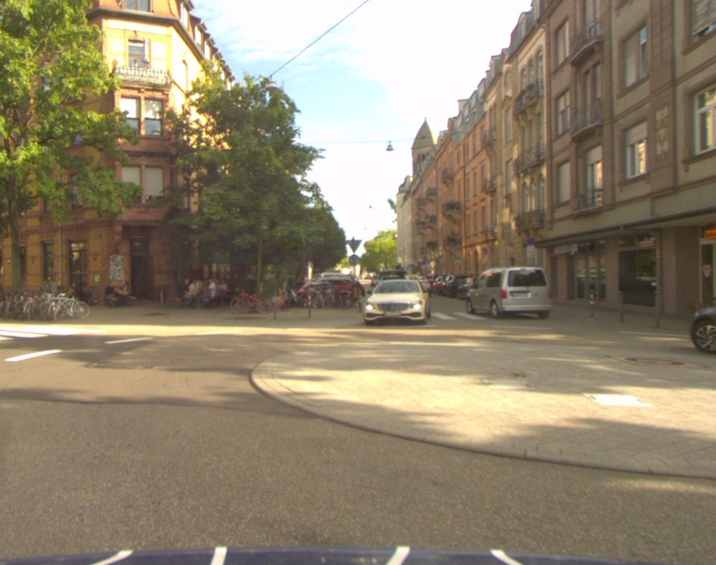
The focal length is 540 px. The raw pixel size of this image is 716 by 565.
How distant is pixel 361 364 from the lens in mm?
9566

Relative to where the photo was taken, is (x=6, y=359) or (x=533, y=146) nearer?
(x=6, y=359)

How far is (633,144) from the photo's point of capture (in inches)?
960

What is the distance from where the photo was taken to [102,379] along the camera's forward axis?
7845 mm

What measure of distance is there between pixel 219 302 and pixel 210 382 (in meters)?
19.7

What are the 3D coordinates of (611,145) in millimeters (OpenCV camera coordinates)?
(9779, -5651, 25398)

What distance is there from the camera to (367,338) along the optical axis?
47.9ft

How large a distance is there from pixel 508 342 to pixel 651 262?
11826mm

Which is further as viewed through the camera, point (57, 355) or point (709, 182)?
point (709, 182)

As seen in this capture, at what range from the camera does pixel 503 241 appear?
139ft

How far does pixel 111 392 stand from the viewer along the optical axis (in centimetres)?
700

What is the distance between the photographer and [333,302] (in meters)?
26.7

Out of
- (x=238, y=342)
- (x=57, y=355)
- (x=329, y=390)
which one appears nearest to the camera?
(x=329, y=390)

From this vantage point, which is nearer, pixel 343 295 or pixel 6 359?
pixel 6 359

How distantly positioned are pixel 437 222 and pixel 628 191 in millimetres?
47408

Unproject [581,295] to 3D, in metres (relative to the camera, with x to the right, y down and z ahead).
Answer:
(9.88, 0.62, 28.88)

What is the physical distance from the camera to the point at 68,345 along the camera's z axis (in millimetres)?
11861

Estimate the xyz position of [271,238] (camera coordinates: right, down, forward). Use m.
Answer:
(-3.64, -1.79, 21.61)

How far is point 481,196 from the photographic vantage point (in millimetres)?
48504

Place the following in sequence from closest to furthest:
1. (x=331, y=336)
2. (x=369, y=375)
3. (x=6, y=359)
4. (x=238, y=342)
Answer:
(x=369, y=375), (x=6, y=359), (x=238, y=342), (x=331, y=336)

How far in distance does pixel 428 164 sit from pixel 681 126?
59856 mm

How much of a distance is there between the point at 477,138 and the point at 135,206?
33680 mm

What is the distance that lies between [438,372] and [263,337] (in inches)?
274
